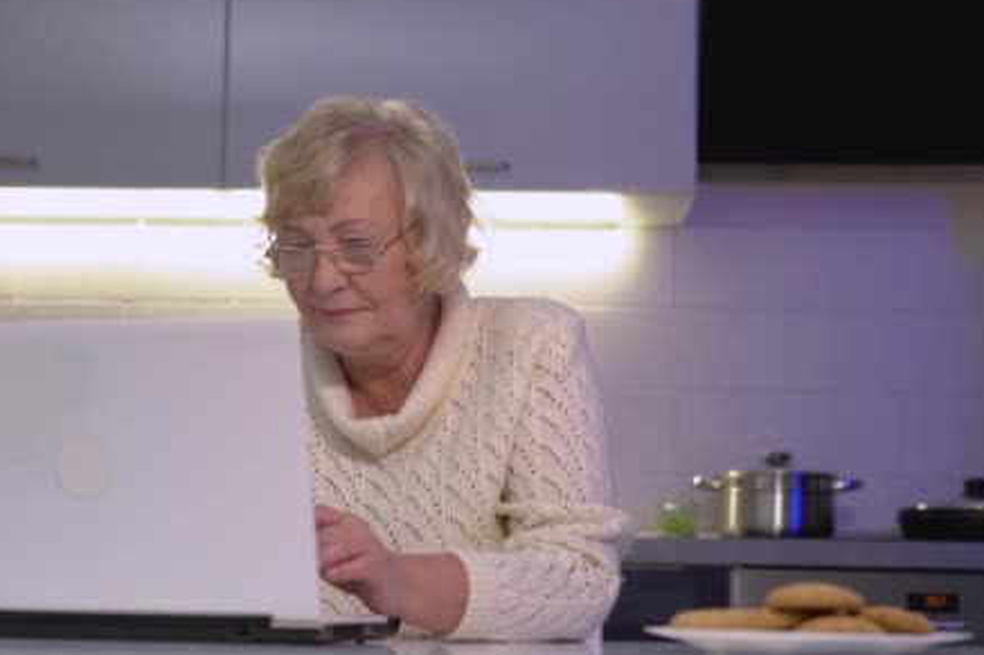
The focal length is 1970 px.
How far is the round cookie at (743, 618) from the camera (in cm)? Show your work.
Opposite edges: (670, 619), (802, 619)
Real size ≈ 9.5 cm
Apparent size = 802 − 670 = 132 px
Depth = focal length × real size ÷ apparent size = 1970 × 9.5 ÷ 132 = 141.8 cm
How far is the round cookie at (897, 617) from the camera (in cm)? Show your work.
Opposite edges: (859, 614), (934, 627)
Real size ≈ 5.5 cm
Apparent size = √((934 − 859)² + (627 − 614)²) = 76 px
Depth = focal length × real size ÷ apparent size = 1970 × 5.5 ÷ 76 = 142.6 cm
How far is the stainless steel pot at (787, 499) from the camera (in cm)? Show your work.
Opposite edges: (692, 485), (861, 485)
Real size ≈ 30.1 cm
Apparent size = 861 − 692 = 169 px
Depth = focal length × real size ÷ apparent size = 1970 × 30.1 ÷ 169 = 350.9 cm
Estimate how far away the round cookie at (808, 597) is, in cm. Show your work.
Opposite edges: (763, 599), (865, 599)
Real size ≈ 7.3 cm
Apparent size = 865 − 763 = 102 px
Depth = focal length × real size ÷ apparent size = 1970 × 7.3 ÷ 102 = 141.0 cm
